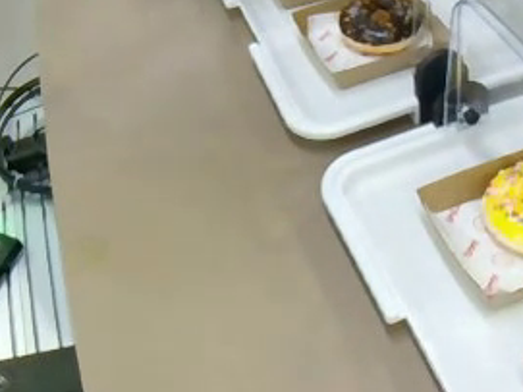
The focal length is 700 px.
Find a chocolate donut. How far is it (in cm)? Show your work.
Position in the image: (381, 18)
Endpoints: (340, 21), (415, 21)
Span in the image = 415 - 340 = 75 px
Actual span ≈ 8.5 cm
Depth = focal length × actual span / span in the image = 700 × 8.5 / 75 = 79.3 cm
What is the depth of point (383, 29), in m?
0.74
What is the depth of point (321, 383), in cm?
53.9
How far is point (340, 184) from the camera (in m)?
0.62
